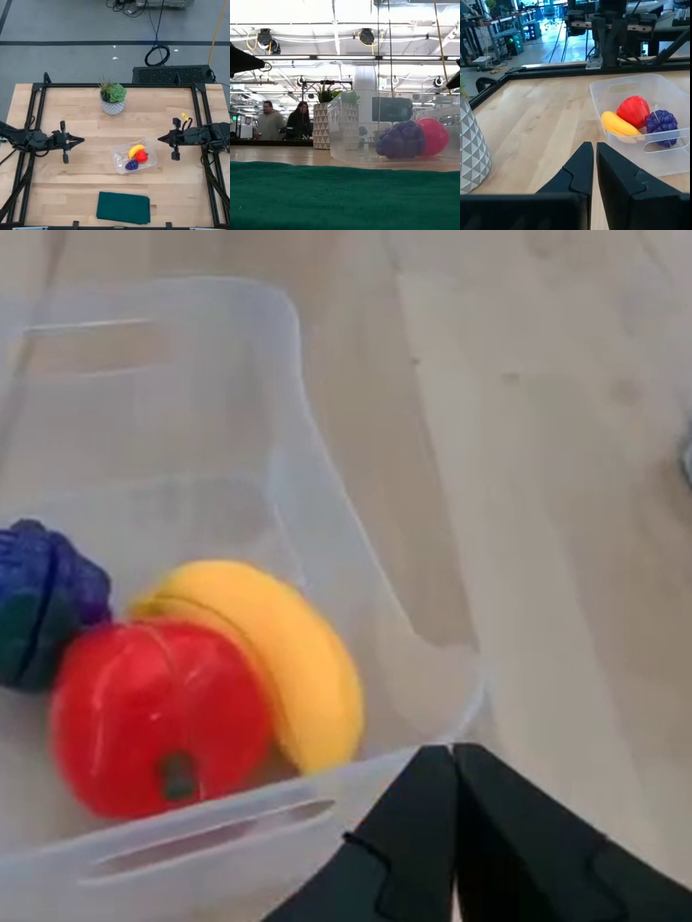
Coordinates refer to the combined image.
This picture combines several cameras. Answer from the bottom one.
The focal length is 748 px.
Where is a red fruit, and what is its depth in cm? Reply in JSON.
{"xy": [155, 716], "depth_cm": 19.0}
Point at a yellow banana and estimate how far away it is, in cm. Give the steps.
Location: (288, 645)
Edges: (181, 566), (359, 739)
Apparent span = √((359 − 181)² + (739 − 566)²) = 248 px
Real span ≈ 8.1 cm
Distance from the camera = focal length × real span / apparent span = 748 × 8.1 / 248 = 24.4 cm
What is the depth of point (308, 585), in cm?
28.9
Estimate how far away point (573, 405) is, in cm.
38.2
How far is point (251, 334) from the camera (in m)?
0.38
